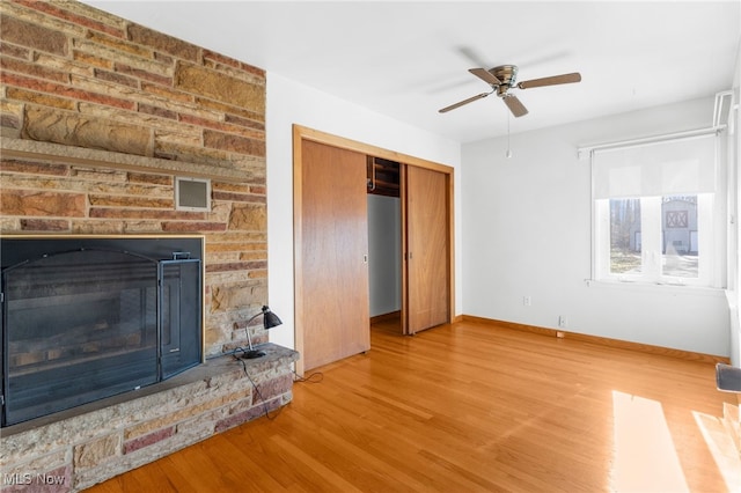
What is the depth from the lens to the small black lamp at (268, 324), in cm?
252.1
